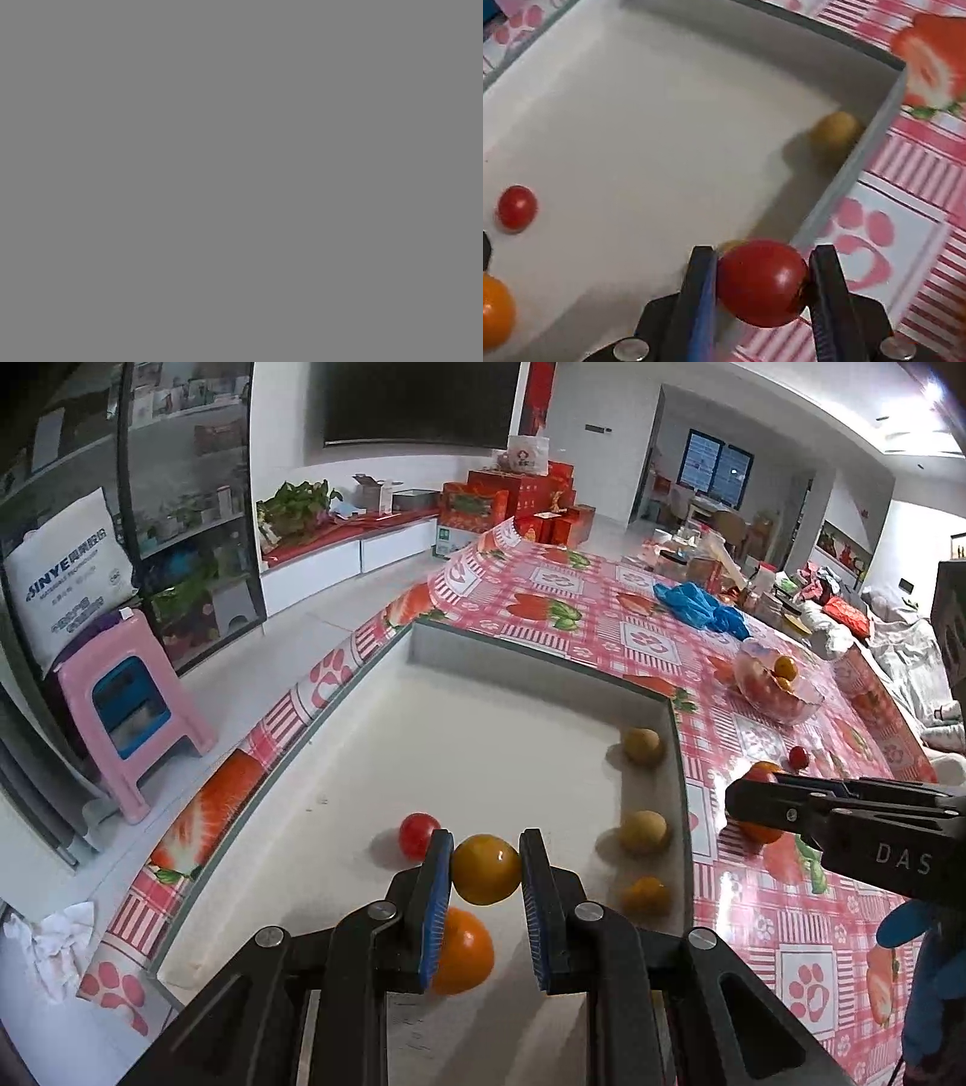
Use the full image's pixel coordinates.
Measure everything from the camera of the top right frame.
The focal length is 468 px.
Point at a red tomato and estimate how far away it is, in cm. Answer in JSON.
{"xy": [762, 282], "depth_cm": 11.0}
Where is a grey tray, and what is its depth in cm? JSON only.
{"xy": [852, 168], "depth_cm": 18.4}
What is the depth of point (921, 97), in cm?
23.6
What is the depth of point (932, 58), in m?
0.250
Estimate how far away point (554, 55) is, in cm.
28.5
